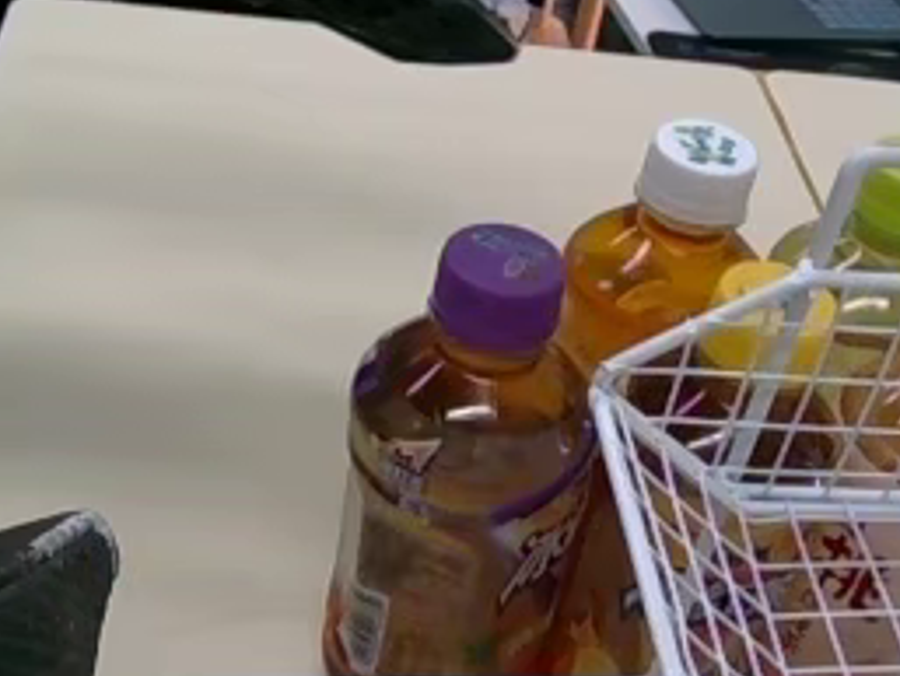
### How far away does the cap @ column 495, row 299 sit from the point where this was shot, in millimeters?
~296 millimeters.

### Do you know how wide the cap @ column 495, row 299 is, in millimeters?
~28 millimeters.

